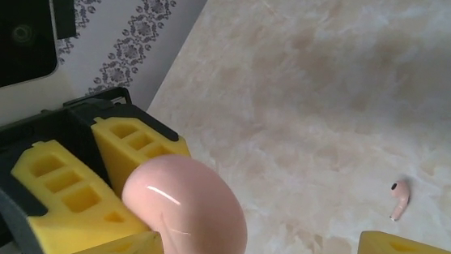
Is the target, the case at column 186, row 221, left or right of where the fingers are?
left
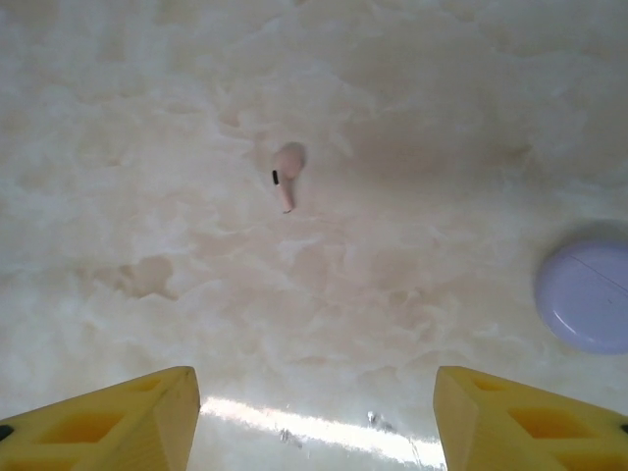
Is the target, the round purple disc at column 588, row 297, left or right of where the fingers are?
right
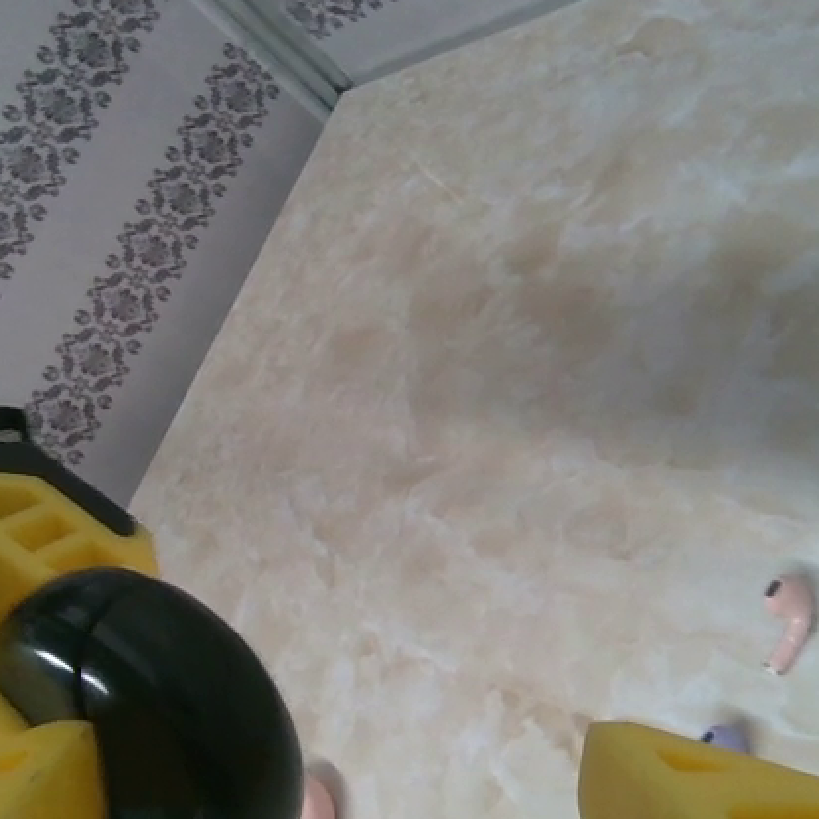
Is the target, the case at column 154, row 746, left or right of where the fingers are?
left
